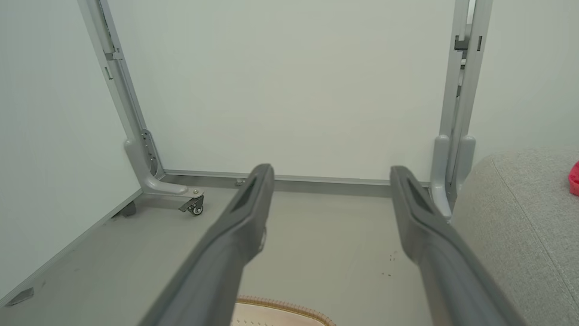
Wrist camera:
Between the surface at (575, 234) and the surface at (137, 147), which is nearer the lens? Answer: The surface at (575, 234).
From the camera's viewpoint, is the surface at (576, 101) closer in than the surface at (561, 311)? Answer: No.
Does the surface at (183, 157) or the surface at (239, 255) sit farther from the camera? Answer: The surface at (183, 157).
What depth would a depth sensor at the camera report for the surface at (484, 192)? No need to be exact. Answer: Approx. 0.44m.
